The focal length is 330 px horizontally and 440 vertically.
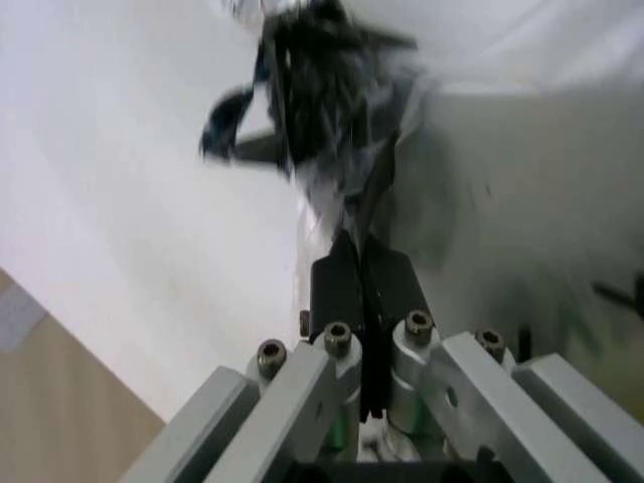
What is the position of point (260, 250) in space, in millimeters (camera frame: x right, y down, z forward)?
(-50, 3, 288)

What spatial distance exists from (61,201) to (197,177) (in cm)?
27.7

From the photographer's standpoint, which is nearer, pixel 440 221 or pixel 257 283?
pixel 440 221

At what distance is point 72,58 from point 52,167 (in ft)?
0.54

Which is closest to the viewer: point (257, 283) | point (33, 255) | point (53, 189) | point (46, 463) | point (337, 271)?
point (337, 271)

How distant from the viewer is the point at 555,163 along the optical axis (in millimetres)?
125

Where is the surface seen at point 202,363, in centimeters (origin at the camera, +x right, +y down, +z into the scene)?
(-16.8, 13.1, 48.2)

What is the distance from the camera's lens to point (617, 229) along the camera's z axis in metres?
0.12

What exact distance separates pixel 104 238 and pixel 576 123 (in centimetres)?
48.4

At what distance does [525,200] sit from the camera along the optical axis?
13.8 cm

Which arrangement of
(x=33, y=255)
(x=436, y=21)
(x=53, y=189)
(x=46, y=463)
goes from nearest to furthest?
(x=436, y=21) → (x=53, y=189) → (x=33, y=255) → (x=46, y=463)

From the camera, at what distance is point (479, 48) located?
128 millimetres

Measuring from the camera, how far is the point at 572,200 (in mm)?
128

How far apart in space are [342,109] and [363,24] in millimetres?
37

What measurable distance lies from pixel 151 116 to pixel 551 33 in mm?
270

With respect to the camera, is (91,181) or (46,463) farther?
(46,463)

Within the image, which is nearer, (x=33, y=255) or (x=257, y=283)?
(x=257, y=283)

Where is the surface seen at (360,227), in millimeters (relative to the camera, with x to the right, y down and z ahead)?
(17, -5, 124)

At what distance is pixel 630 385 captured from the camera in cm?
14.9

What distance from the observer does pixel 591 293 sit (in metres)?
0.14

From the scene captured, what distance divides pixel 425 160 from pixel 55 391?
2007 millimetres

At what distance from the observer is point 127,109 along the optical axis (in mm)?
279

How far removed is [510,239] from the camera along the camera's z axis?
14.7 cm
